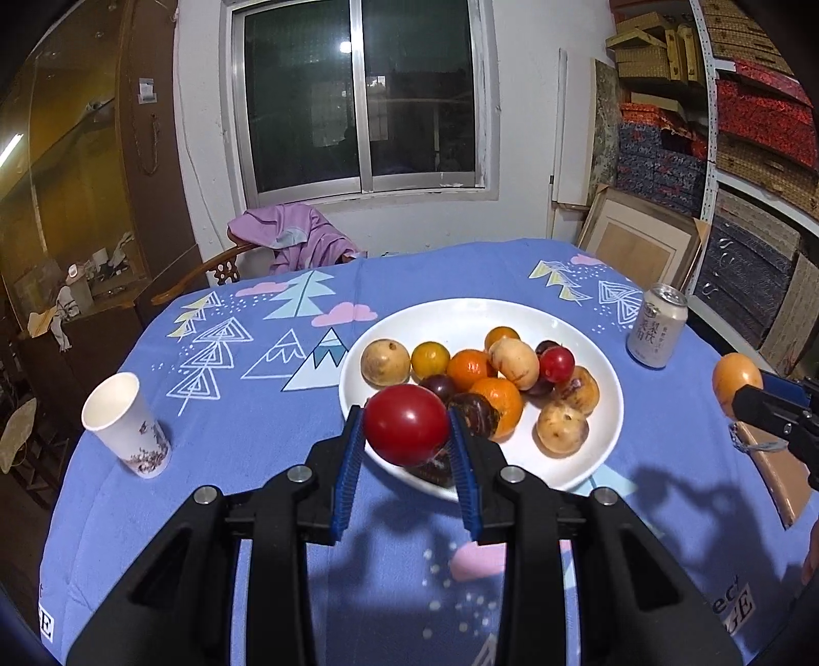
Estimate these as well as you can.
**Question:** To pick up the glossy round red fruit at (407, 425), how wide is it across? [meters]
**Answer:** about 0.03 m

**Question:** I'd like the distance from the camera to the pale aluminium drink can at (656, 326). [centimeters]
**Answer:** about 27 cm

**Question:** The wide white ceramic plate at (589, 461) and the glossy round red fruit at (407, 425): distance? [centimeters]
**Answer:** about 17 cm

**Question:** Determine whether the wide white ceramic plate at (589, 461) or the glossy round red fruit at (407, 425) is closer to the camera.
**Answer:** the glossy round red fruit

